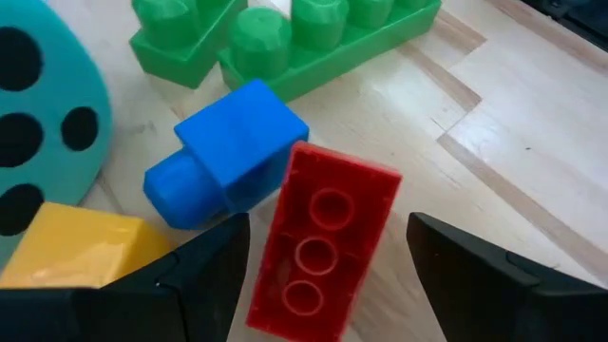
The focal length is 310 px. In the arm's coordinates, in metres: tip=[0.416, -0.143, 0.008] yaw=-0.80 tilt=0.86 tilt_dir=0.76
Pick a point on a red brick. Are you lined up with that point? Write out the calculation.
Red brick: at (323, 248)
Spot straight below the gripper: (334, 227)
Offset right in the image ≈ -0.005 m
Offset up in the image ≈ -0.011 m
Image right, in the arm's axes = (cos(yaw), sin(yaw)) = (cos(-0.80), sin(-0.80)) = (0.697, -0.717)
Image up, in the arm's axes = (-sin(yaw), cos(yaw)) = (0.717, 0.697)
Move = offset right × image right + offset up × image up = -0.005 × (0.697, -0.717) + (-0.011) × (0.717, 0.697) = (-0.011, -0.004) m
Goal = tip + move = (0.416, -0.143) + (-0.011, -0.004) = (0.405, -0.147) m
Distance to move = √((-0.011)² + (-0.004)²) = 0.012 m
Lined up (within 0.02 m)? 0.012 < 0.02, so yes
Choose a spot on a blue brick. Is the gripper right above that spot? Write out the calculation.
Blue brick: at (229, 157)
Spot straight below the gripper: (334, 227)
Offset right in the image ≈ -0.036 m
Offset up in the image ≈ 0.019 m
Image right, in the arm's axes = (cos(yaw), sin(yaw)) = (cos(-0.80), sin(-0.80)) = (0.697, -0.717)
Image up, in the arm's axes = (-sin(yaw), cos(yaw)) = (0.717, 0.697)
Move = offset right × image right + offset up × image up = -0.036 × (0.697, -0.717) + 0.019 × (0.717, 0.697) = (-0.011, 0.039) m
Goal = tip + move = (0.416, -0.143) + (-0.011, 0.039) = (0.405, -0.104) m
Distance to move = √((-0.011)² + 0.039²) = 0.041 m
Lined up (within 0.02 m)? 0.041 ≥ 0.02, so no
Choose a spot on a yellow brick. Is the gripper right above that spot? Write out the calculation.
Yellow brick: at (71, 248)
Spot straight below the gripper: (334, 227)
Offset right in the image ≈ -0.077 m
Offset up in the image ≈ -0.013 m
Image right, in the arm's axes = (cos(yaw), sin(yaw)) = (cos(-0.80), sin(-0.80)) = (0.697, -0.717)
Image up, in the arm's axes = (-sin(yaw), cos(yaw)) = (0.717, 0.697)
Move = offset right × image right + offset up × image up = -0.077 × (0.697, -0.717) + (-0.013) × (0.717, 0.697) = (-0.063, 0.046) m
Goal = tip + move = (0.416, -0.143) + (-0.063, 0.046) = (0.353, -0.097) m
Distance to move = √((-0.063)² + 0.046²) = 0.078 m
Lined up (within 0.02 m)? 0.078 ≥ 0.02, so no
